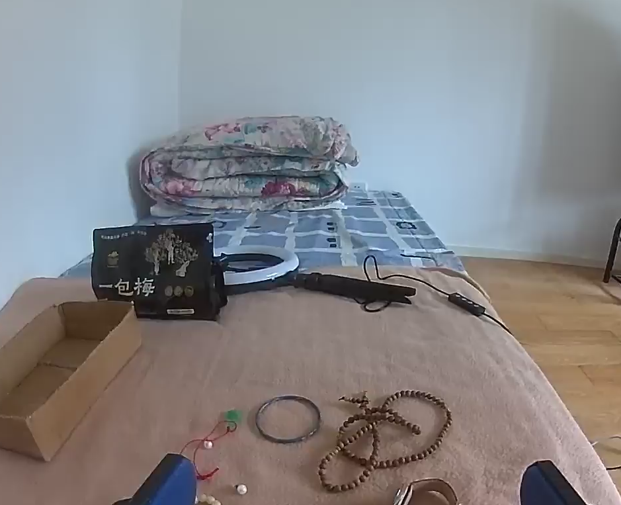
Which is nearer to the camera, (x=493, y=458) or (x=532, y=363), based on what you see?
(x=493, y=458)

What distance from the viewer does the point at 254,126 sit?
1345mm

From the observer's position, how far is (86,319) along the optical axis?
56.9cm

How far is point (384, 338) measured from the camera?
1.866ft

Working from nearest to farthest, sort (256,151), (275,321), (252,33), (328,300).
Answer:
(275,321), (328,300), (256,151), (252,33)

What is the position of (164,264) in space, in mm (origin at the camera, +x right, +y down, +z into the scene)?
(-237, 11, 636)

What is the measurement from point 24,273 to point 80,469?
667 millimetres

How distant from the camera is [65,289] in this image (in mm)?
769

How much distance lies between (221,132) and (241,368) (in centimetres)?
103.3

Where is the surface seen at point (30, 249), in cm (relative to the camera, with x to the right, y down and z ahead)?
(-67.7, -4.7, 82.1)

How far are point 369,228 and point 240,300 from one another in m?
0.608

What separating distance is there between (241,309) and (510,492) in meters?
0.494

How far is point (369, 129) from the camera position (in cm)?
179.0

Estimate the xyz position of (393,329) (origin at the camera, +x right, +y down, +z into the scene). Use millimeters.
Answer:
(123, 114, 593)

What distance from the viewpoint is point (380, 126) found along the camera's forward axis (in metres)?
1.784

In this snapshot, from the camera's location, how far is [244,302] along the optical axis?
0.691 metres

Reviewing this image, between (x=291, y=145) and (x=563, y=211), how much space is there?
57.57 inches

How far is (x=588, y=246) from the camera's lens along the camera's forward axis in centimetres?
188.0

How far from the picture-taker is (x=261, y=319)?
2.070ft

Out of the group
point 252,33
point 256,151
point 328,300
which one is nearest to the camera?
point 328,300

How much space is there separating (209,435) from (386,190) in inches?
64.36

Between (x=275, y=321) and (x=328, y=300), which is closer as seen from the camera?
(x=275, y=321)

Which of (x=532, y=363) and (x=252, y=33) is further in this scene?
(x=252, y=33)
